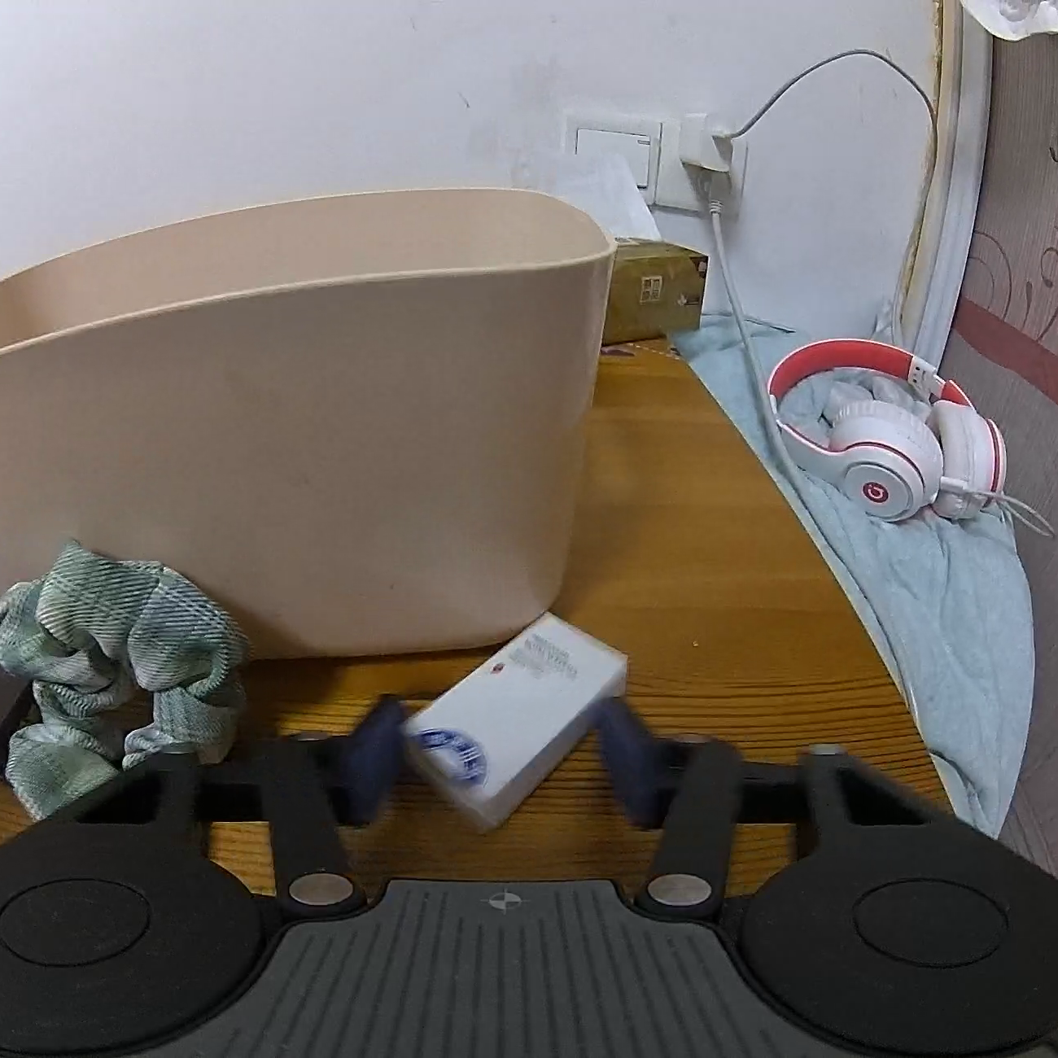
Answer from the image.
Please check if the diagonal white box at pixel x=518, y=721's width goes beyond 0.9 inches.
Yes

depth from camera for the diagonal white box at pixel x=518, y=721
Maybe 5.9 inches.

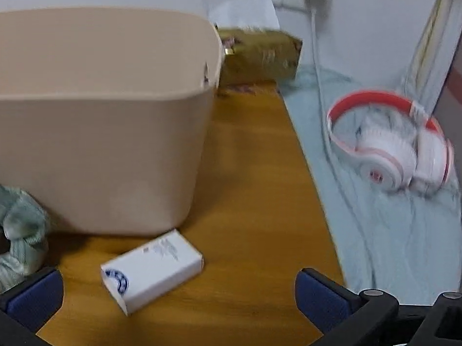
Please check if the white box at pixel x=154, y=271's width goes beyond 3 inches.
No

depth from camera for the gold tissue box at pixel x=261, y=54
Maybe 17.4 inches.

